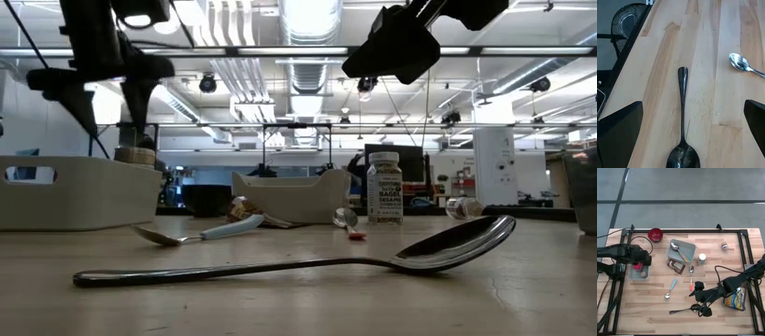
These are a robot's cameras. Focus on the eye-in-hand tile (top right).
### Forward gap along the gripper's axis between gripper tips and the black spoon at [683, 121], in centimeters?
10 centimeters

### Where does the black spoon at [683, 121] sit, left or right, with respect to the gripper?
Left

